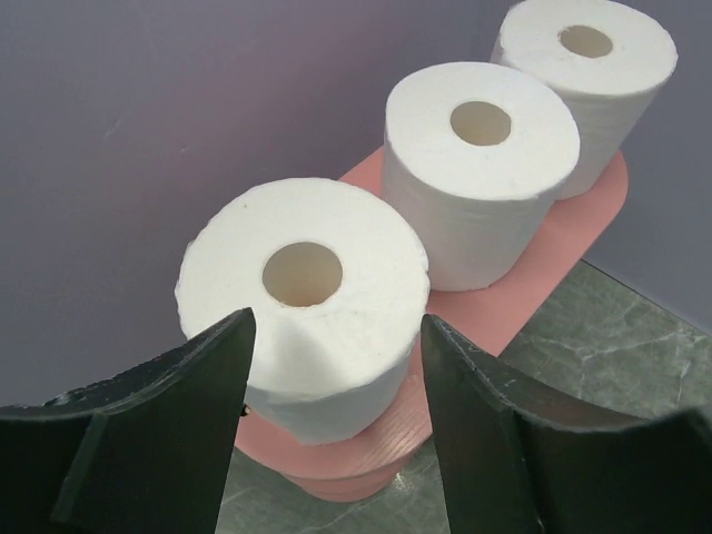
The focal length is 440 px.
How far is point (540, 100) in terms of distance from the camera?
0.254m

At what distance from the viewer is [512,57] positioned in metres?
0.277

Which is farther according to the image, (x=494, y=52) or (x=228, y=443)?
(x=494, y=52)

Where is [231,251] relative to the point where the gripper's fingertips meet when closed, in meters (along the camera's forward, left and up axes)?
(0.045, 0.049, 0.026)

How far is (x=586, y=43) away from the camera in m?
0.295

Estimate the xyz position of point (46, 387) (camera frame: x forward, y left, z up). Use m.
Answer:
(0.323, 0.231, -0.088)

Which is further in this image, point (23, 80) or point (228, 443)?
point (23, 80)

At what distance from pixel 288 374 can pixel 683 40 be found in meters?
0.539

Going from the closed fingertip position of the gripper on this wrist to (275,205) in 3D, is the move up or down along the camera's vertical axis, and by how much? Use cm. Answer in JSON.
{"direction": "up", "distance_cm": 4.8}

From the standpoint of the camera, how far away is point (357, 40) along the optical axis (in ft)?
1.224

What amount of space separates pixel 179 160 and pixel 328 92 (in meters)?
0.150

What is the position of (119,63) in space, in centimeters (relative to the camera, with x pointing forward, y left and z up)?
(23.4, 12.8, 11.2)

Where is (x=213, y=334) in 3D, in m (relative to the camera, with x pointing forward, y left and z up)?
(0.117, 0.038, -0.017)

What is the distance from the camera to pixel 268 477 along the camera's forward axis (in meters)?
0.571

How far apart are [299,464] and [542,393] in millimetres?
196

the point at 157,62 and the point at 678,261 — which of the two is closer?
the point at 157,62

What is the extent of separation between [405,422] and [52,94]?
0.259 meters

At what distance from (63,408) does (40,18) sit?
21.4cm

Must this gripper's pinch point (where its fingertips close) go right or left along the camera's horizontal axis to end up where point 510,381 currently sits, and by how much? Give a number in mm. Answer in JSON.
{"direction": "right", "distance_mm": 37}

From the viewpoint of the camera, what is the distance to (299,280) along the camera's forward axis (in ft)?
0.696

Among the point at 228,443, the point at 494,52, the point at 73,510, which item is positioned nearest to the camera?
the point at 73,510

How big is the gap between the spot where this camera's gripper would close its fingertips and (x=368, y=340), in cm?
3.0

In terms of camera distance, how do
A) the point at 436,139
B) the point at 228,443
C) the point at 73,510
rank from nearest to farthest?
the point at 73,510, the point at 228,443, the point at 436,139

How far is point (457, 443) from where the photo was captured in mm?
98

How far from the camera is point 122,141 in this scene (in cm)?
26.0

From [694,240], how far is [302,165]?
0.548 m

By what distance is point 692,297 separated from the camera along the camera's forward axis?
2.135 ft
